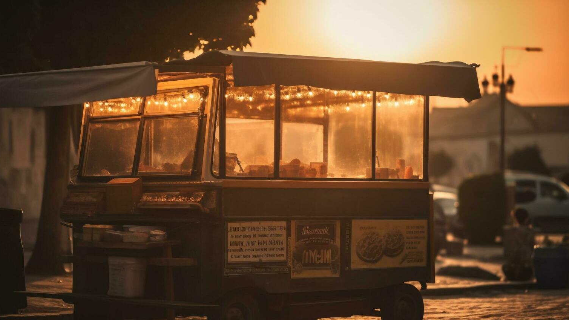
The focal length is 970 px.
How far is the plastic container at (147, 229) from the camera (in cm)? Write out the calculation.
Opposite edges: (125, 229), (165, 230)
Real span: about 38.5 cm
Apparent span = sqrt((165 - 125)^2 + (230 - 229)^2) = 40 px
Depth = focal length * real span / apparent span = 970 * 38.5 / 40 = 933.6 cm
